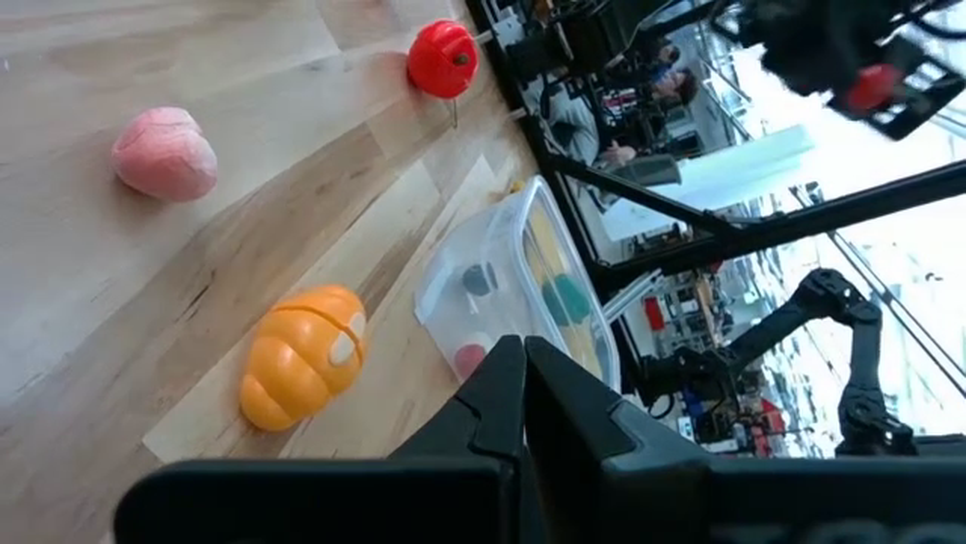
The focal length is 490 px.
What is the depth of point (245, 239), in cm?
20.9
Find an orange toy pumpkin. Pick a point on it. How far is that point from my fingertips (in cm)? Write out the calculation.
Where the fingertips would meet: at (531, 361), depth ~ 11.0 cm
Orange toy pumpkin: at (307, 355), depth ~ 18.7 cm
Ahead = object depth - fingertip depth = 18.7 - 11.0 = 7.7 cm
Right of the fingertips ~ -7.9 cm
Down from the fingertips ~ 1.1 cm
Distance = sqrt(ahead**2 + right**2 + down**2) = sqrt(7.7**2 + (-7.9)**2 + 1.1**2) = 11.1 cm
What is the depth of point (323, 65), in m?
0.298
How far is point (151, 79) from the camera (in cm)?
19.0
